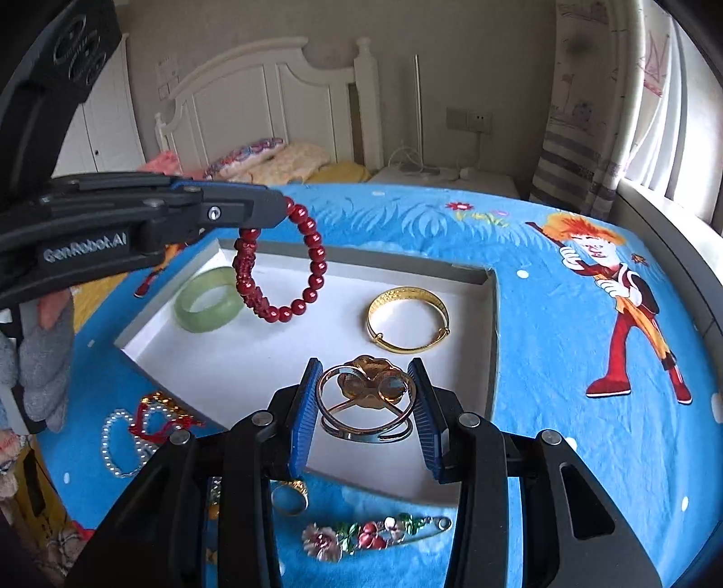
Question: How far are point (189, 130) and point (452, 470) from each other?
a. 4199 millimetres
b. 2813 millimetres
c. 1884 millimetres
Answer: c. 1884 millimetres

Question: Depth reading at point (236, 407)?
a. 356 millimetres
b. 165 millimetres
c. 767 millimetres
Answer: b. 165 millimetres

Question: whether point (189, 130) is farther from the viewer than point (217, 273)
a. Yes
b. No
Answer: a. Yes

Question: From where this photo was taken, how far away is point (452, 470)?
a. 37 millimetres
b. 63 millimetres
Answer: b. 63 millimetres

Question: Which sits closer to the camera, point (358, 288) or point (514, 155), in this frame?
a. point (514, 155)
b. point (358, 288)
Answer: b. point (358, 288)

